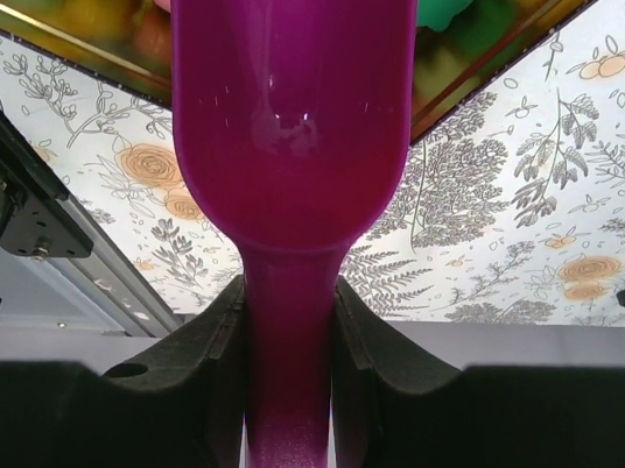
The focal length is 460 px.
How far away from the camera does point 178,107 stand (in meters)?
0.096

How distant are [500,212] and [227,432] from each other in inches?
9.27

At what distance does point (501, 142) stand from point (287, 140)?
163 millimetres

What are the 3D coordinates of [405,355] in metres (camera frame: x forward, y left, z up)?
(0.083, -0.016, -0.022)

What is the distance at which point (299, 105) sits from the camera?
0.095 meters

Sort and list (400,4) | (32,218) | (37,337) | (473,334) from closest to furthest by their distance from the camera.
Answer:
1. (400,4)
2. (32,218)
3. (473,334)
4. (37,337)

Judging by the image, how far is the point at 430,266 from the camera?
0.341 metres

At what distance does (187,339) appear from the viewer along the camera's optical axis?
0.090 m

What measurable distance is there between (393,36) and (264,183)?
0.136ft

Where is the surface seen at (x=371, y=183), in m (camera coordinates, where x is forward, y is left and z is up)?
(0.104, -0.013, 0.012)

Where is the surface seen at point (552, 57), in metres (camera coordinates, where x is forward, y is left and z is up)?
(0.182, -0.095, 0.070)

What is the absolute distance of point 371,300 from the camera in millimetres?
400

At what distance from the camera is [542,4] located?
4.82 inches

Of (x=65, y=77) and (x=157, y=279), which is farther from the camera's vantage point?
(x=157, y=279)

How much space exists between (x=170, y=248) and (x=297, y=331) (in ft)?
0.816

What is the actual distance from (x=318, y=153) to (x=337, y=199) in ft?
0.038

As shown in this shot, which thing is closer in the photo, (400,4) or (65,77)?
(400,4)

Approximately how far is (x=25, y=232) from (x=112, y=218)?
0.246 feet

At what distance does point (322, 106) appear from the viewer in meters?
0.096

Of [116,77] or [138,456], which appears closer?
[138,456]

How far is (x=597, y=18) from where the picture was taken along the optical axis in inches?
6.56

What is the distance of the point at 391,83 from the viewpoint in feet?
0.328

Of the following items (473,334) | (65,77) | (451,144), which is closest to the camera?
(65,77)
